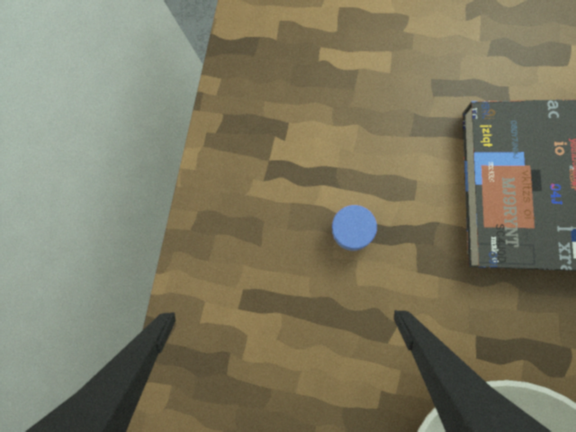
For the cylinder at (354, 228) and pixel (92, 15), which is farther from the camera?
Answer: pixel (92, 15)
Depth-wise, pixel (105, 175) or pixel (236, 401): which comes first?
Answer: pixel (236, 401)
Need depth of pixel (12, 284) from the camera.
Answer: 45.5 cm
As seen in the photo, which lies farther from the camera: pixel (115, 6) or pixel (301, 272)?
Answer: pixel (115, 6)
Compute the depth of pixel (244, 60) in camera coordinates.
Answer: 32.1 cm
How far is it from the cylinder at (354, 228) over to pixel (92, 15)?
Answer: 49.9 cm
